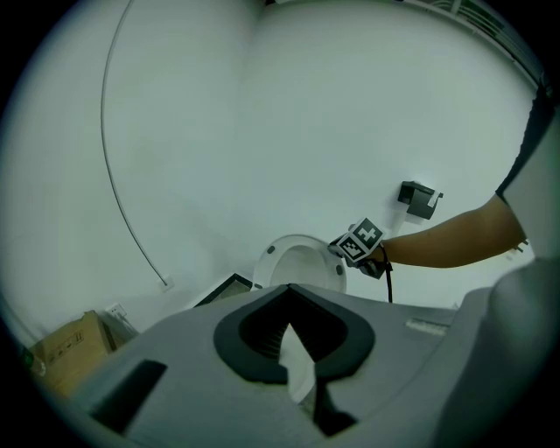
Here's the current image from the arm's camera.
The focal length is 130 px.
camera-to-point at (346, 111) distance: 480 millimeters
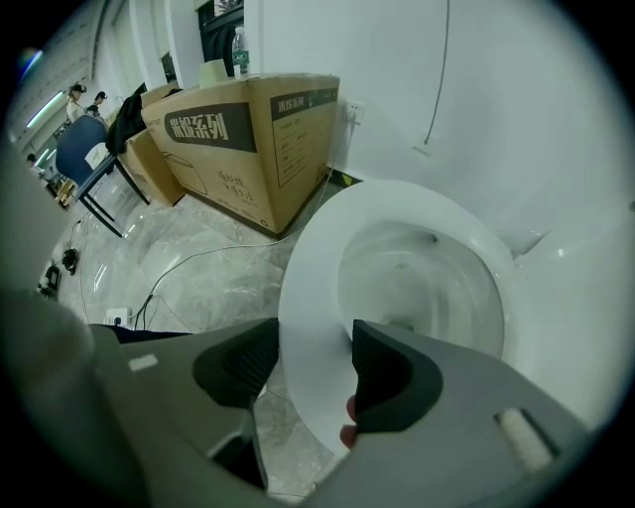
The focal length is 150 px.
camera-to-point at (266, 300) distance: 517 millimeters
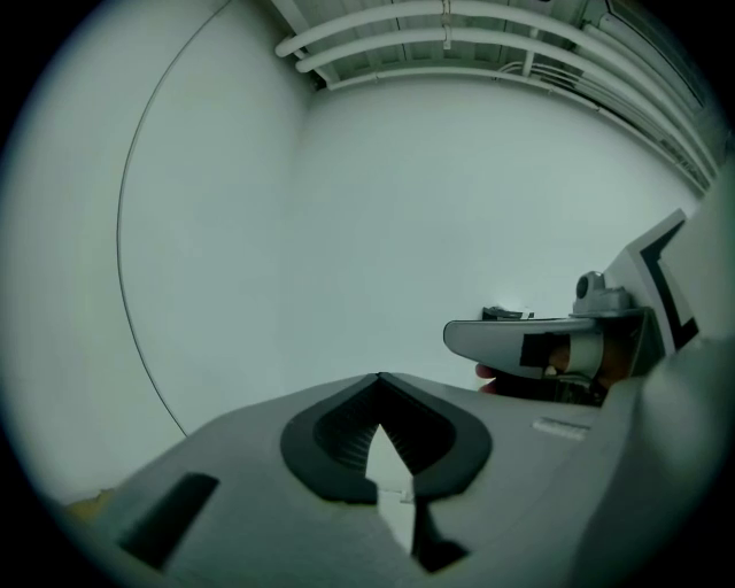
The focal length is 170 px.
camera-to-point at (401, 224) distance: 705 millimeters
